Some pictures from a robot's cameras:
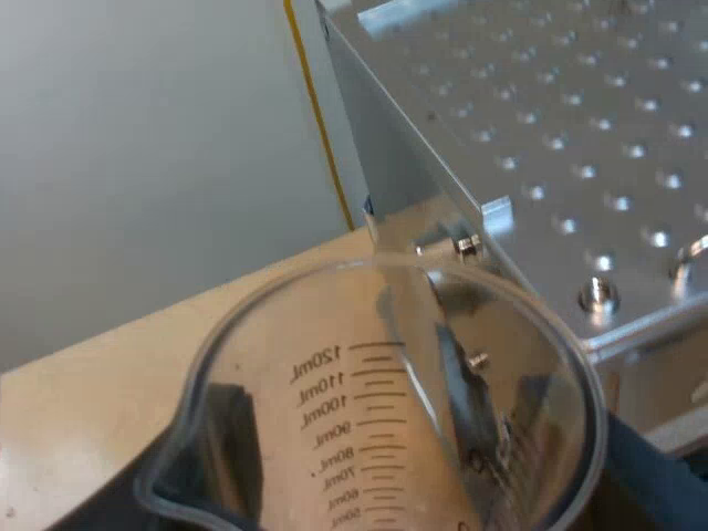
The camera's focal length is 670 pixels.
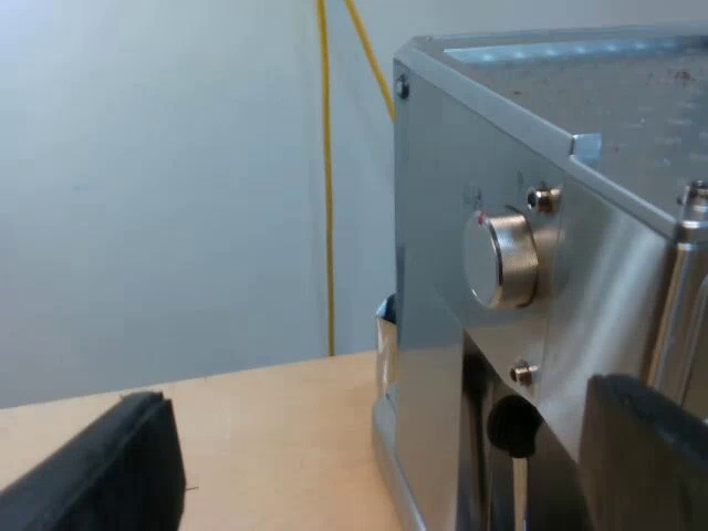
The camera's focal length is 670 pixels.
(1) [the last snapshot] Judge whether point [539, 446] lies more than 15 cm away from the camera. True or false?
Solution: true
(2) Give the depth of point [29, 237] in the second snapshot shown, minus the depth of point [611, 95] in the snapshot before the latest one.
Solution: 77.4 cm
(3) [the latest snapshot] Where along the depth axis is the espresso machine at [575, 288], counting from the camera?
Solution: 22.0 cm
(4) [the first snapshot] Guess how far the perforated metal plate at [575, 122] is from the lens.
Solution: 24.8 cm
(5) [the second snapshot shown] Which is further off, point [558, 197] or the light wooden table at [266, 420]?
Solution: the light wooden table at [266, 420]
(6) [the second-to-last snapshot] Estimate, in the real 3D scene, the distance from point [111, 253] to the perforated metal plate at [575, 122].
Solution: 107.1 cm
